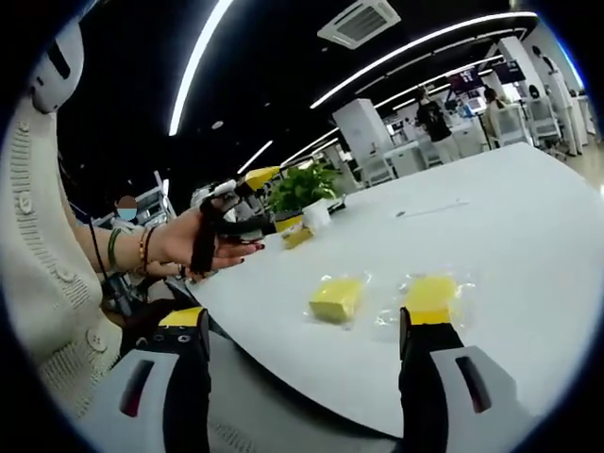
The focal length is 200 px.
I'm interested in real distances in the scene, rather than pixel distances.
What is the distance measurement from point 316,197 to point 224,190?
709 millimetres

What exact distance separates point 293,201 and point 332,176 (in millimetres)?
232

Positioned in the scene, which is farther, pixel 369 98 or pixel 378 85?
pixel 369 98

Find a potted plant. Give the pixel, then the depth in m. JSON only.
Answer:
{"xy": [307, 184], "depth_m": 0.922}

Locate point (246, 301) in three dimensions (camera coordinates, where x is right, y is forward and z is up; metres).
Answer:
(-0.188, 0.600, -0.258)

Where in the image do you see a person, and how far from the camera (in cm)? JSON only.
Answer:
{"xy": [436, 118], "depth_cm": 198.2}

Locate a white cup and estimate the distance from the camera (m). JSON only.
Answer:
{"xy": [316, 216], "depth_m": 0.960}

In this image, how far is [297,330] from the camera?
35.8 centimetres

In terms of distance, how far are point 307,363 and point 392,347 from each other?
137mm

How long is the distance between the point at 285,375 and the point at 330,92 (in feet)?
15.19

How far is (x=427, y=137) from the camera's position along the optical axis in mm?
2538

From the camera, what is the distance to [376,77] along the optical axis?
407.1 cm

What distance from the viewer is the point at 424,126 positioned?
2219mm

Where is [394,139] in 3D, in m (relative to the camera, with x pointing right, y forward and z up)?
(2.700, 5.086, 2.497)

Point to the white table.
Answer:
[492, 217]

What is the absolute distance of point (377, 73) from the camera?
383.5 cm

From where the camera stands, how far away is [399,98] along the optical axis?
4.74 metres

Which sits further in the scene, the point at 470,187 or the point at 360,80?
the point at 360,80

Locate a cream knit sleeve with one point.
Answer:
(41, 264)

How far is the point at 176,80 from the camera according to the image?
152.0 centimetres

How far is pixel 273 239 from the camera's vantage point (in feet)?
4.45

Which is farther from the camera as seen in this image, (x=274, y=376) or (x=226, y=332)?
(x=226, y=332)
